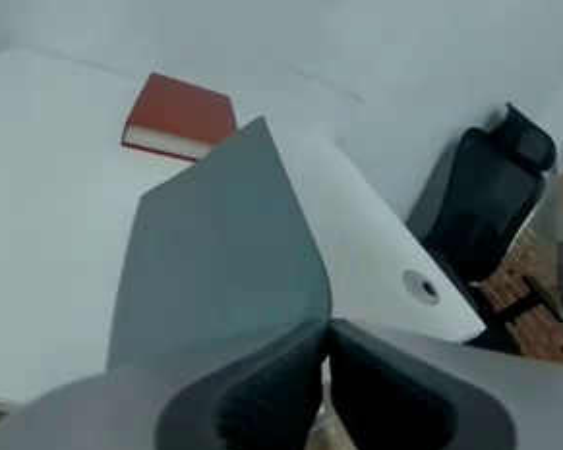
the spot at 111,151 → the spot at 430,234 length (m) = 1.01
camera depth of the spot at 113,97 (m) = 0.45
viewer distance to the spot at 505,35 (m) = 0.65
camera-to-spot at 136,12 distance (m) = 0.45
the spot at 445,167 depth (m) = 0.98
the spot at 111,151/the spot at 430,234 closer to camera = spot at 111,151
